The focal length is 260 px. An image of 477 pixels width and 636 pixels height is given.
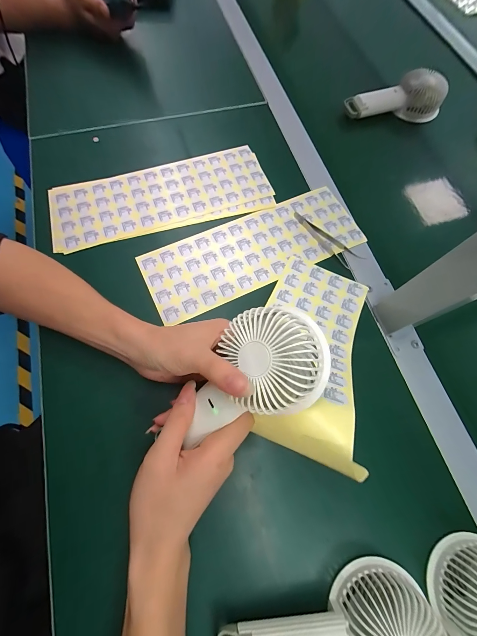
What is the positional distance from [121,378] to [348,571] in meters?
0.30

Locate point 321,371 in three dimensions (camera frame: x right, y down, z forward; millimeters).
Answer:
(62, 40, 196)

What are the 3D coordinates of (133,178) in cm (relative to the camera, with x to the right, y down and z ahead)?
(-15.6, -20.7, 38.8)

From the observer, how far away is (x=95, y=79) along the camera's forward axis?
1.827 ft

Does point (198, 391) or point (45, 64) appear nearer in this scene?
point (198, 391)

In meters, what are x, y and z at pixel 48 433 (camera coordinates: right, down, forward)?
(-0.215, 0.130, 0.294)

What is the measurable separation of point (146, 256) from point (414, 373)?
366 mm

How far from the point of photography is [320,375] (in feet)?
0.64

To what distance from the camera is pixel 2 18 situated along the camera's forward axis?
0.48m

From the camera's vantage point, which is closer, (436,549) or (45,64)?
(436,549)

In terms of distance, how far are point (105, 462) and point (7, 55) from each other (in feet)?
3.09

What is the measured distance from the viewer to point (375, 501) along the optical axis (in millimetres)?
285

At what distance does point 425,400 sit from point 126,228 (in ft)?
1.43

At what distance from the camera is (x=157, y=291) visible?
332 mm

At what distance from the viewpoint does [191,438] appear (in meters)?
0.22

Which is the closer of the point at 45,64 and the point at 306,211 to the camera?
the point at 306,211

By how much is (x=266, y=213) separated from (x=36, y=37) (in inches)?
23.98

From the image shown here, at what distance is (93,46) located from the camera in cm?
50.8

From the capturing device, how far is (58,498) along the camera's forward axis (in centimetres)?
27.4

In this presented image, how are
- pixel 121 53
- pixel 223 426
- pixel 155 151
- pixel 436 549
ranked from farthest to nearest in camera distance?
pixel 121 53, pixel 155 151, pixel 436 549, pixel 223 426

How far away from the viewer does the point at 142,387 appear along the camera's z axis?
0.33 meters

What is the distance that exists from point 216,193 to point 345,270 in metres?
0.21

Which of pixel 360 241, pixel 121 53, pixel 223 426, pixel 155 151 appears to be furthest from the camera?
pixel 121 53
